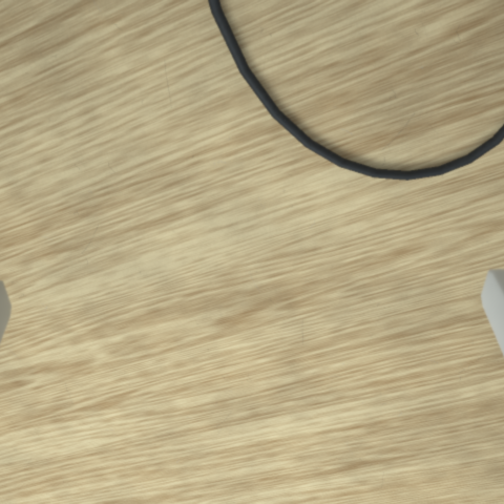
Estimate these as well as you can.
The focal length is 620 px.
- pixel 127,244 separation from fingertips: 26.9 cm
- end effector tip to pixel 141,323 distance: 31.1 cm
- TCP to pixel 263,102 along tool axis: 20.0 cm
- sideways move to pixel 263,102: 1.1 cm right
